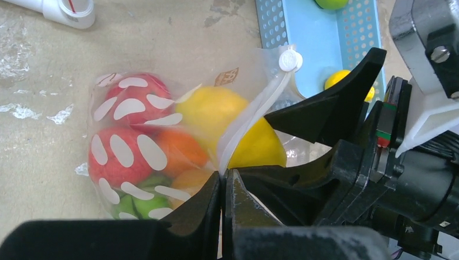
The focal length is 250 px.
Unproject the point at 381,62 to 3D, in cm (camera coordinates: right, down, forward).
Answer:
(10.2, -4.5, 16.4)

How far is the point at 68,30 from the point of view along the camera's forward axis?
317 mm

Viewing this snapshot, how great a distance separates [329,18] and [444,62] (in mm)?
467

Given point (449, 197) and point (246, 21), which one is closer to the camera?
point (449, 197)

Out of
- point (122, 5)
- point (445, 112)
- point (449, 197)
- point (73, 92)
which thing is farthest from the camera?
point (122, 5)

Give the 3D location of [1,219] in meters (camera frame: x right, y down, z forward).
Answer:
(-0.255, 0.100, 0.290)

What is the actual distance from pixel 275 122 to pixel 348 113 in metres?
0.07

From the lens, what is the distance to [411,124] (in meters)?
0.12

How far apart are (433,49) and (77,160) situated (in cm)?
35.9

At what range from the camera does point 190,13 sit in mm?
383

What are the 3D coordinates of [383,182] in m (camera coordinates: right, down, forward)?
(0.080, 0.027, 0.126)

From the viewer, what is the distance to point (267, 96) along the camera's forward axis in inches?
6.81

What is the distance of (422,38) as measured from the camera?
0.09 m

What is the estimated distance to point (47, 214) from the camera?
0.31m

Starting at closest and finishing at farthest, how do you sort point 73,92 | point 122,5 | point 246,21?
1. point 73,92
2. point 122,5
3. point 246,21

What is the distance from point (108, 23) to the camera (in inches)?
13.25

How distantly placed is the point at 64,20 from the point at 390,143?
0.34m

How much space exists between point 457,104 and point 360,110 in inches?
3.52

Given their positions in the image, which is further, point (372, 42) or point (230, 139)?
point (372, 42)

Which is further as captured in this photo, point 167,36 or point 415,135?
point 167,36

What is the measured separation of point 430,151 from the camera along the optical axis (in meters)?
0.14

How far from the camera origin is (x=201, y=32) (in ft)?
1.28

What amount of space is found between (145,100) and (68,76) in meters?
0.14
